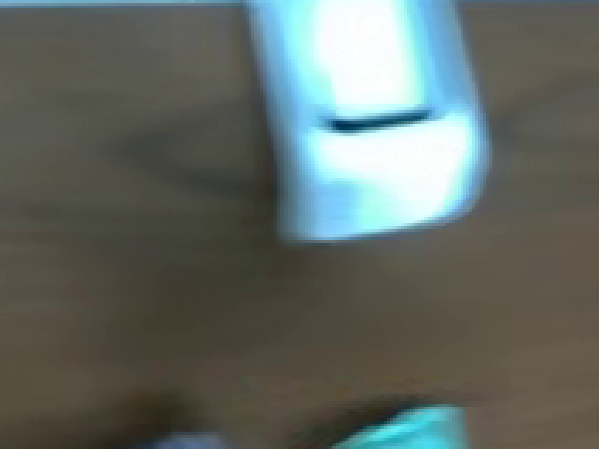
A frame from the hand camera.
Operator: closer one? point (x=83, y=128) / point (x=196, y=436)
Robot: point (x=196, y=436)
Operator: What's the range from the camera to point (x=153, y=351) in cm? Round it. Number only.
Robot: 43
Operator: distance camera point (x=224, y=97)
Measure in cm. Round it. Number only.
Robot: 51
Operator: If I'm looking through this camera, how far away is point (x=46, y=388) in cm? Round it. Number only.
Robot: 42
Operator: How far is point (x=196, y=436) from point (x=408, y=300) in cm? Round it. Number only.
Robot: 12
